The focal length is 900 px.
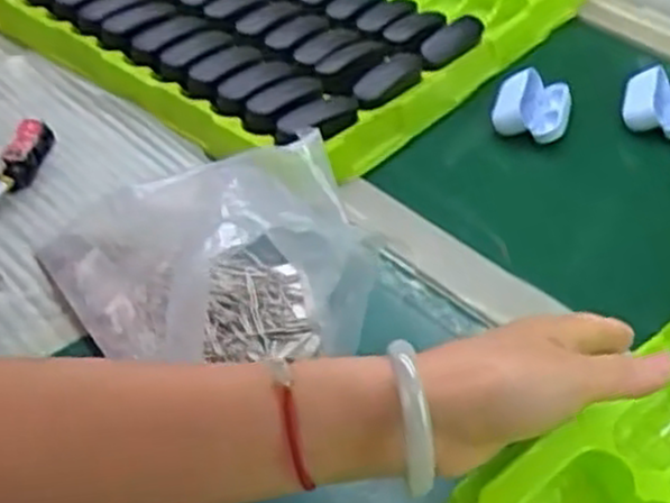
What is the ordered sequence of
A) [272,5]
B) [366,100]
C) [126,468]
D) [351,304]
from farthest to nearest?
1. [272,5]
2. [366,100]
3. [351,304]
4. [126,468]

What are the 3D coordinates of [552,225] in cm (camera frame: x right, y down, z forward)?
(16.0, -1.9, 65.4)

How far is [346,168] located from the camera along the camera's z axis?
0.62 meters

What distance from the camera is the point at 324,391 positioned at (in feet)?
1.17

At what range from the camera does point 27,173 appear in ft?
1.99

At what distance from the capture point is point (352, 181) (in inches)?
24.35

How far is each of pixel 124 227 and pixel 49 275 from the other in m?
0.05

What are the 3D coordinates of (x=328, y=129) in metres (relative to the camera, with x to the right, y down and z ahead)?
(-0.004, -0.083, 0.609)

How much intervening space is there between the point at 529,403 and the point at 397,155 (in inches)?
12.13

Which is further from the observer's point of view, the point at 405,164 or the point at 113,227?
the point at 405,164

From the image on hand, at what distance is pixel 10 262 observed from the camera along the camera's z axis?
55.6 centimetres

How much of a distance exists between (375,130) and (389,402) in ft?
1.04

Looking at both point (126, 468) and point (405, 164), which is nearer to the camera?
point (126, 468)

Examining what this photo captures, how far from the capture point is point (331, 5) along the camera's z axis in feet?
2.42

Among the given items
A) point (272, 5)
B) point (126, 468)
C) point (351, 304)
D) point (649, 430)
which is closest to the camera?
point (126, 468)

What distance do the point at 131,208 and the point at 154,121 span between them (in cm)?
13.3

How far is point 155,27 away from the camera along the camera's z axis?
681 mm

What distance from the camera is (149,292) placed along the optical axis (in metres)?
0.52

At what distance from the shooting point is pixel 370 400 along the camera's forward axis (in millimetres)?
354

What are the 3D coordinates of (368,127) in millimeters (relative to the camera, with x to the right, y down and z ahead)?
(24, -87, 632)

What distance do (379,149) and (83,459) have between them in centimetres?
34.2

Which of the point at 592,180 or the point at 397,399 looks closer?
the point at 397,399

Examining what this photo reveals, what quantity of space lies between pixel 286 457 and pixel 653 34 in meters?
0.58
